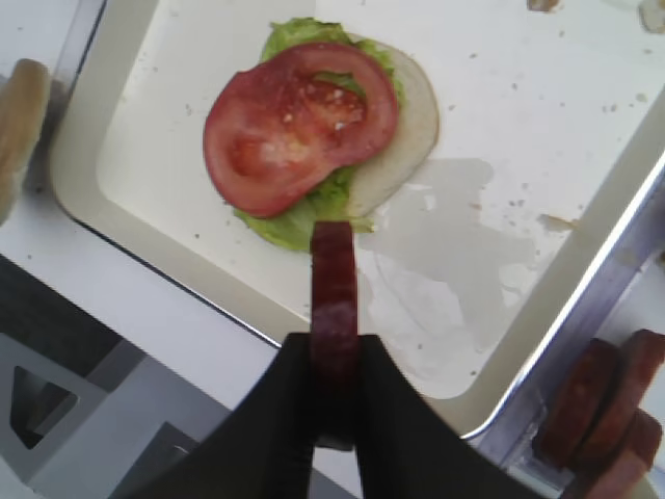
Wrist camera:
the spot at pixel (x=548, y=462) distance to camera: 20.4 centimetres
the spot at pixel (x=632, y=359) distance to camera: 19.2 centimetres
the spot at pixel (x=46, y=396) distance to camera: 44.3 centimetres
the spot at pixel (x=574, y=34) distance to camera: 22.3 centimetres
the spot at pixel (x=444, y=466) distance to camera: 6.8 centimetres
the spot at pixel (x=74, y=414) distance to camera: 47.2 centimetres
